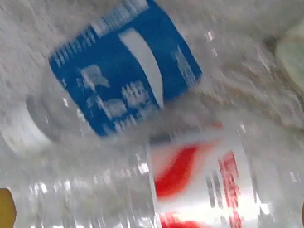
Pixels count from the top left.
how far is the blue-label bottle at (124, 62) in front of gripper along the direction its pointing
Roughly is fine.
0.09 m or so.
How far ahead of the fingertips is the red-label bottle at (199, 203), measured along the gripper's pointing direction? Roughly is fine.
Approximately 0.05 m.
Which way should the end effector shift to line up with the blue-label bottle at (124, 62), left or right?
From what I can see, left.
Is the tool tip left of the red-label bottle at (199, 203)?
Yes.
